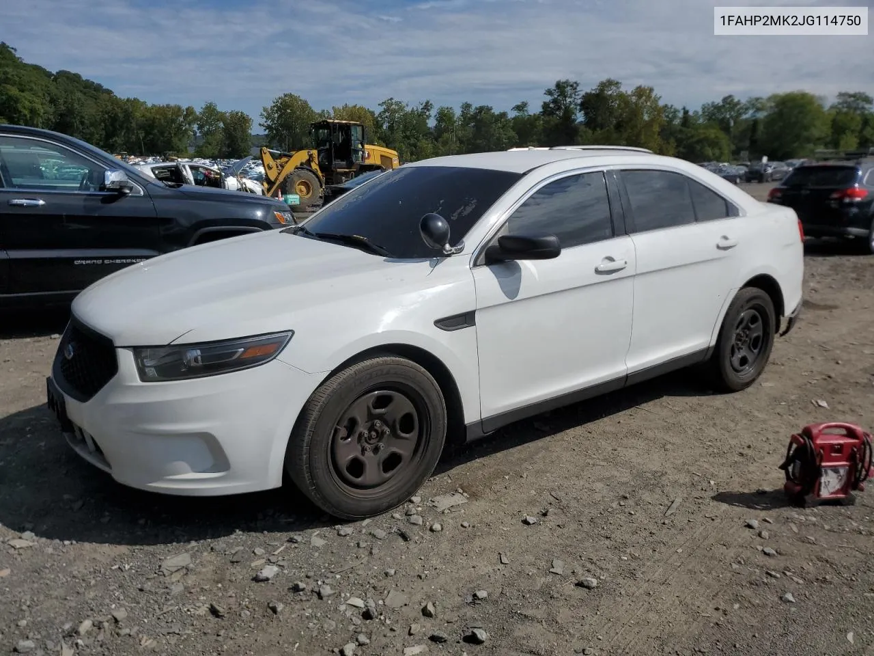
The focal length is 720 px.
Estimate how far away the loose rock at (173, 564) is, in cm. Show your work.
Edge pixels: (159, 569), (191, 556)
Actual size ≈ 14.1 cm
Apparent size = sqrt((191 - 159)^2 + (569 - 556)^2) = 35 px
Depth = focal length * actual size / apparent size = 720 * 14.1 / 35 = 290.1 cm
